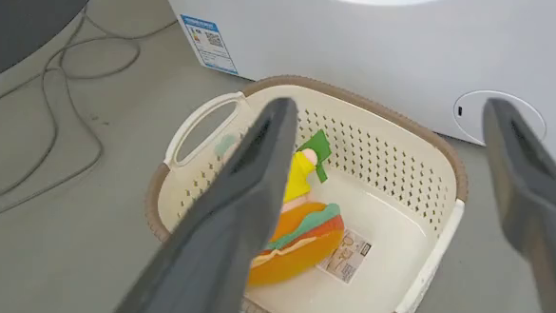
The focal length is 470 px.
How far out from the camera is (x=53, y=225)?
73.1 centimetres

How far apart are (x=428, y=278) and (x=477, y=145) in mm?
297

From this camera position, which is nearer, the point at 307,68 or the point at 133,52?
the point at 307,68

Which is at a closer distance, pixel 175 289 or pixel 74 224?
pixel 175 289

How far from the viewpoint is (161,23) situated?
973 mm

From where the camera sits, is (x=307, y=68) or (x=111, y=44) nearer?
(x=307, y=68)

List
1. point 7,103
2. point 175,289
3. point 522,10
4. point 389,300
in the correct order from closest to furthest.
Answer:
1. point 175,289
2. point 522,10
3. point 389,300
4. point 7,103

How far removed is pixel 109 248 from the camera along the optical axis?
685 millimetres

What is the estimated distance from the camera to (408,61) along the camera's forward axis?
0.533 metres

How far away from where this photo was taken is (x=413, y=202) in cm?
56.3

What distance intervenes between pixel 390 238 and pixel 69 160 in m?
0.512

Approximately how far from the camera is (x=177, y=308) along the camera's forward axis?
2.76 inches

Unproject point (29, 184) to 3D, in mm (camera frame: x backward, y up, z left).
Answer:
(-793, -35, 362)

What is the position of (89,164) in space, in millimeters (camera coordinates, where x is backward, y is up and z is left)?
(-786, -6, 278)

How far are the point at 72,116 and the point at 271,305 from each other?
506 mm

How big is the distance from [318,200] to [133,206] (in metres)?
0.268

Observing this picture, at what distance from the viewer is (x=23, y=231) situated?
2.424 ft

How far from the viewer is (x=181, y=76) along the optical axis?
0.858 m

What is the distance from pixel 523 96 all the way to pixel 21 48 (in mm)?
546

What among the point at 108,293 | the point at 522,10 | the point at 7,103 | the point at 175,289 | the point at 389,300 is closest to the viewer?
the point at 175,289

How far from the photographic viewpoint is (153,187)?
520 millimetres

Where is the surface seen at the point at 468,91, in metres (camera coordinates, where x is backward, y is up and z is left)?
(-0.518, 0.074, -0.221)

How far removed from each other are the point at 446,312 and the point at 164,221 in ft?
1.028
